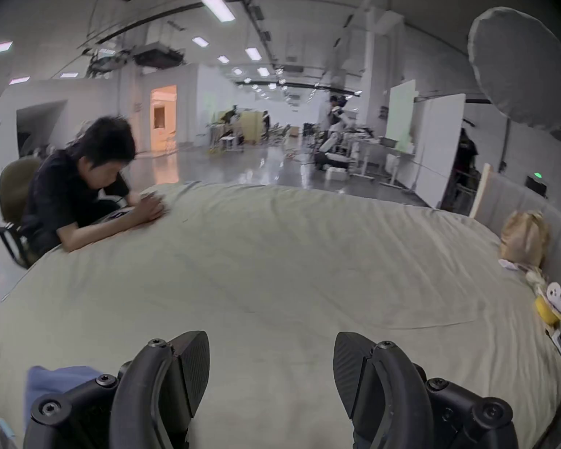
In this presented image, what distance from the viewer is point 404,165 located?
366.6cm

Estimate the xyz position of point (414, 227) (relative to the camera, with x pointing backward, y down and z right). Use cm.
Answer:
(-76.2, 0.1, 56.7)

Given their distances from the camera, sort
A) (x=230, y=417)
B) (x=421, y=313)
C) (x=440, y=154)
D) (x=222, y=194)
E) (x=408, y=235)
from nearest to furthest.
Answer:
(x=230, y=417), (x=421, y=313), (x=408, y=235), (x=222, y=194), (x=440, y=154)

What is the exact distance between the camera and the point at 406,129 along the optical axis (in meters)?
3.133

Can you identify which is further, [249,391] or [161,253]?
[161,253]

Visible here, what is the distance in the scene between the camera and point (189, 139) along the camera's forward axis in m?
5.958

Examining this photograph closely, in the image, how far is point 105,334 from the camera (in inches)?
9.26

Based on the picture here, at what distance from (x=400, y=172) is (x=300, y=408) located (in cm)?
458.2

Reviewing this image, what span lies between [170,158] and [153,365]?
18.947 feet

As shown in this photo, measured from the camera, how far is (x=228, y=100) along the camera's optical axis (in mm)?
6298

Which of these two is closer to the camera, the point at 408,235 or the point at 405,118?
the point at 408,235

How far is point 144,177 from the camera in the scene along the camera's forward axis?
3361 millimetres

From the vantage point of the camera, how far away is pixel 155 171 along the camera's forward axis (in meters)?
3.644

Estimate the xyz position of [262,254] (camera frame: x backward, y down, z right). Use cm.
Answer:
(-49.9, 7.4, -4.5)

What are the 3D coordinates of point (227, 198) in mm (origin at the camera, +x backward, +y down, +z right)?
(-837, -111, -216)

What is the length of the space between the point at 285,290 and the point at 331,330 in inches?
4.89

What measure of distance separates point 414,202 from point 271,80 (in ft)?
19.985

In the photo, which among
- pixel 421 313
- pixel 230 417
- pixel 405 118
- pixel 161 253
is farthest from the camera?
pixel 405 118

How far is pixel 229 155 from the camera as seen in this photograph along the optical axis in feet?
16.321

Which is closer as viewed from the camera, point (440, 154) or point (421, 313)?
point (421, 313)

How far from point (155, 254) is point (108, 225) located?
0.246 metres

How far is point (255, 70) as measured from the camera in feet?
19.388

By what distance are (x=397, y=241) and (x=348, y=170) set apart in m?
3.576
